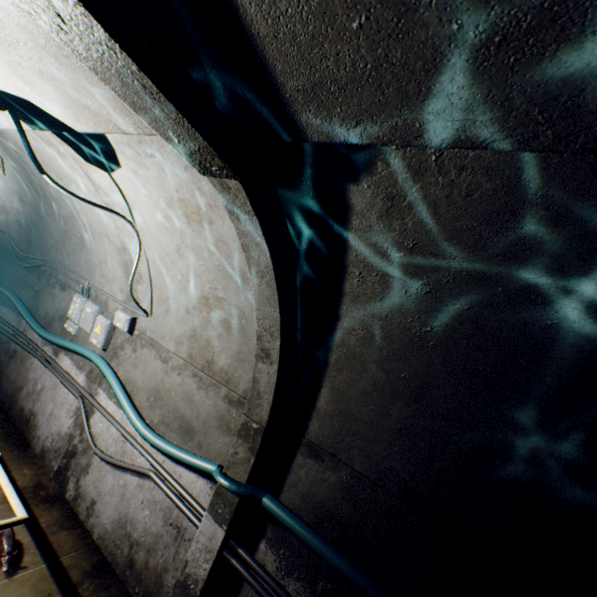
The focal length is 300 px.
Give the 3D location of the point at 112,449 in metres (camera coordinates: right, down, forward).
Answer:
(-2.29, 1.85, 3.67)

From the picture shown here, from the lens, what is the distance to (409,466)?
7.07 feet

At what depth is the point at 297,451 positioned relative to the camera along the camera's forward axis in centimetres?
264

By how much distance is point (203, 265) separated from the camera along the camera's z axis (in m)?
2.92

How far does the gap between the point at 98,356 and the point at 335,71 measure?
14.9 feet

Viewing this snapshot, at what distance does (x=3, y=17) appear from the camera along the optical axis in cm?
129

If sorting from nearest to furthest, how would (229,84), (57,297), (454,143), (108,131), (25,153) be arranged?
(454,143) < (229,84) < (108,131) < (25,153) < (57,297)

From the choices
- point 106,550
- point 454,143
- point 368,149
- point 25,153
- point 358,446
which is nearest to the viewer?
point 454,143

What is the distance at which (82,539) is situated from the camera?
131 inches

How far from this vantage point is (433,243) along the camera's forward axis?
1.44m

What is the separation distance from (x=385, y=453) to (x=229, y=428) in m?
1.57

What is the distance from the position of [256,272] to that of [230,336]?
1.14m

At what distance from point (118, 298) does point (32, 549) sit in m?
2.81

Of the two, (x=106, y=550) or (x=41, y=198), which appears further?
(x=41, y=198)

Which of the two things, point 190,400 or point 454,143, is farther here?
point 190,400

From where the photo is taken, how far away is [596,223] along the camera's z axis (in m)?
1.02

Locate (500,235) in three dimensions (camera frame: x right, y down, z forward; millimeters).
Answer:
(836, -261, 1236)

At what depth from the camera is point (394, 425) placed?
7.18ft

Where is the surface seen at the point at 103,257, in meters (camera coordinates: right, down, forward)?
(-2.80, -0.58, 4.28)

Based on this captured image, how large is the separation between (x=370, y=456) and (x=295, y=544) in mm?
1022

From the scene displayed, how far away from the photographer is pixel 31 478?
382 centimetres

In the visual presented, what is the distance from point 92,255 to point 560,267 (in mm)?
5280

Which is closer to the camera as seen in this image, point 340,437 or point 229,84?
point 229,84
